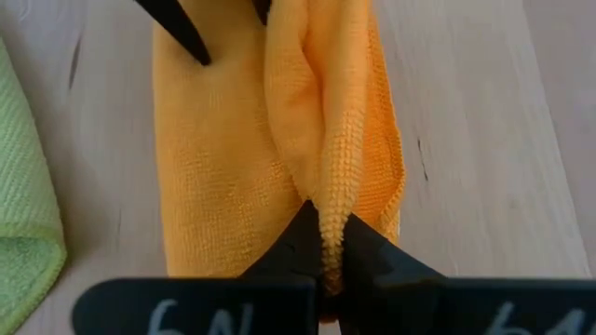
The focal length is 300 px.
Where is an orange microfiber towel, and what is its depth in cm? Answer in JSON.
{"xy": [276, 130], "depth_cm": 11.8}
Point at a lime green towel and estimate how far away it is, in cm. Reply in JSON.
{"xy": [32, 240], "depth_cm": 11.6}
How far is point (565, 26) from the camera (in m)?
0.17
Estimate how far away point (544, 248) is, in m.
0.14
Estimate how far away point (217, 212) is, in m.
0.12
